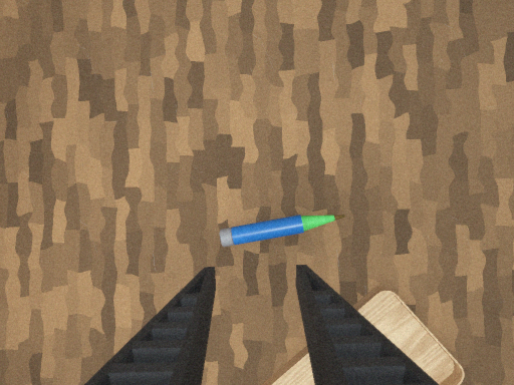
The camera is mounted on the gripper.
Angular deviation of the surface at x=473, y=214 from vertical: 90°
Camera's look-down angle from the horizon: 85°
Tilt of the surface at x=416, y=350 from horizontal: 0°
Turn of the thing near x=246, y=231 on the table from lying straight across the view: 11°
